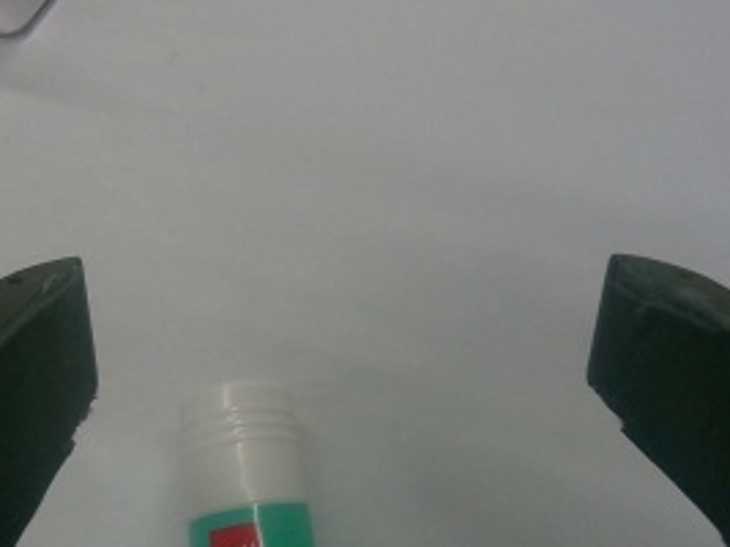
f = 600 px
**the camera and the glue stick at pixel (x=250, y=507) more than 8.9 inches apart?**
nope

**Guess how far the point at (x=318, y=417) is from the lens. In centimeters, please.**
The point at (x=318, y=417) sits about 14.5 centimeters away.

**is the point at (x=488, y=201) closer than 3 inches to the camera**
nope

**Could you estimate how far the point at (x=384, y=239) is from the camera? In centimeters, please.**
Looks like 17.2 centimeters.

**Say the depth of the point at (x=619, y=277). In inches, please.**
I'd estimate 3.6 inches.

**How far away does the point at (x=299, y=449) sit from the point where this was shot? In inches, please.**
The depth is 4.9 inches.

